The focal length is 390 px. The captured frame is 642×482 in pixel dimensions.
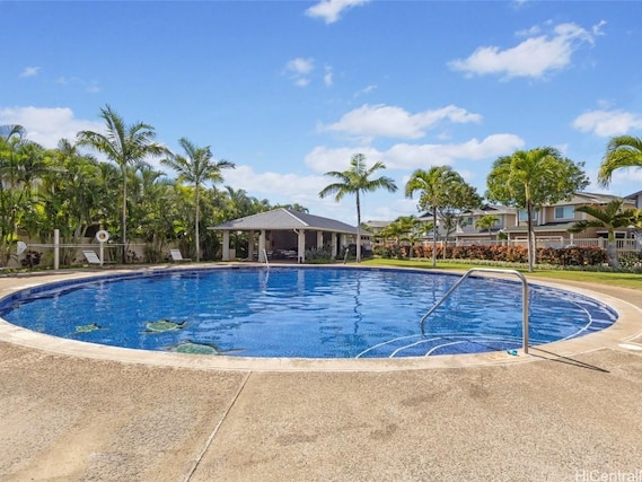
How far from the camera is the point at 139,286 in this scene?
50.8 feet

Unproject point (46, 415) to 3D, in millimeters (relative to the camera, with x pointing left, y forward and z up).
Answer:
(2356, 3251, -1502)

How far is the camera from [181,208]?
86.9 ft

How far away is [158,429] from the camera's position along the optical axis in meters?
3.07

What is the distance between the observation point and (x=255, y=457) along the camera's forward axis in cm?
270

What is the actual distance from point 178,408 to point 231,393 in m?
0.52

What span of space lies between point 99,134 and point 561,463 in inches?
965

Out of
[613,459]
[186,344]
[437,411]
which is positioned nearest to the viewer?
[613,459]

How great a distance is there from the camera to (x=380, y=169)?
26323mm

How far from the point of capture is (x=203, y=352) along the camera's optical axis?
6795mm

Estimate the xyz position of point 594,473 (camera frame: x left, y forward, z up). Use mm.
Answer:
(-1800, 2633, -1535)

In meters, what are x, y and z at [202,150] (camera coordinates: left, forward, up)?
(7.89, 25.55, 6.00)

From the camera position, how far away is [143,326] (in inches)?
345

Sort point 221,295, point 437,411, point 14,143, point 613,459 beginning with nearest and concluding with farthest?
1. point 613,459
2. point 437,411
3. point 221,295
4. point 14,143

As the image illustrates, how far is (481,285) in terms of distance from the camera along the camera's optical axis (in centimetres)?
1740

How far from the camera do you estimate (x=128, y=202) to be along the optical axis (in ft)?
78.9

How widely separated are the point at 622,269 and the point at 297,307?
18655 millimetres

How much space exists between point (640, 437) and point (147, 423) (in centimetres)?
390

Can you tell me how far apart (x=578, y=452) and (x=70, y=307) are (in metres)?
11.9

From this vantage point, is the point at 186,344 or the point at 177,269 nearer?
the point at 186,344

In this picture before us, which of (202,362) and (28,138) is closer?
(202,362)

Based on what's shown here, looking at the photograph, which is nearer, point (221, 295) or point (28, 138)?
point (221, 295)

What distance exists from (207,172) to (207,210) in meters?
3.57
